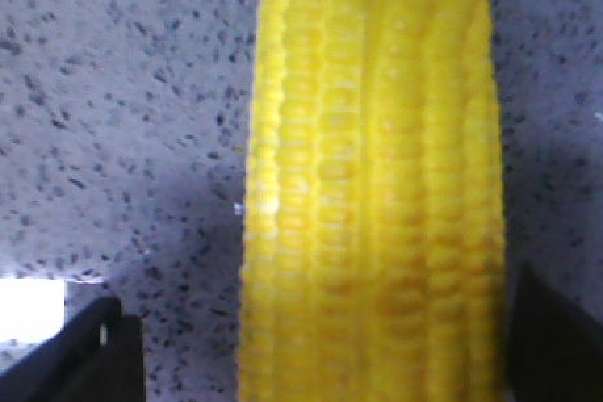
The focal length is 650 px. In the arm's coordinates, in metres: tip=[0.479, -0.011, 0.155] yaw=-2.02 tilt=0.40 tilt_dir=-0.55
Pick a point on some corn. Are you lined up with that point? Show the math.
Corn: at (371, 380)
Going straight down, the gripper lands at: (326, 339)
Error right in the picture ≈ 0.007 m
Error up in the picture ≈ -0.005 m
Picture right, in the arm's axes = (cos(yaw), sin(yaw)) = (cos(-2.02), sin(-2.02)) = (-0.434, -0.901)
Picture up, in the arm's axes = (-sin(yaw), cos(yaw)) = (0.901, -0.434)
Move = error right × picture right + error up × picture up = 0.007 × (-0.434, -0.901) + (-0.005) × (0.901, -0.434) = (-0.008, -0.004) m
Goal = tip + move = (0.479, -0.011) + (-0.008, -0.004) = (0.471, -0.015) m
Distance to move = √((-0.008)² + (-0.004)²) = 0.009 m
Lined up (within 0.02 m)? 0.009 < 0.02, so yes
